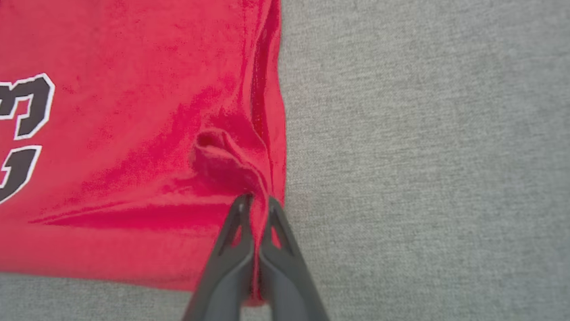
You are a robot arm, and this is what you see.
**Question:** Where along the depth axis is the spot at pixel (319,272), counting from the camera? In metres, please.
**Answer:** 0.140 metres.

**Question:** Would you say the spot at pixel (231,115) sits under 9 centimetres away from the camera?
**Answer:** no

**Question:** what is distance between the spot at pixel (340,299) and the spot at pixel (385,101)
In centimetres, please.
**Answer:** ~8.9 centimetres

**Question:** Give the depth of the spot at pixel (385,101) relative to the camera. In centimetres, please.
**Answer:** It's 15.7 centimetres away.

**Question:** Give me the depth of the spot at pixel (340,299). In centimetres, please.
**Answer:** Roughly 13.6 centimetres from the viewpoint.

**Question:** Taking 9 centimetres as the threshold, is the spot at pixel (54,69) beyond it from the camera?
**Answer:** yes

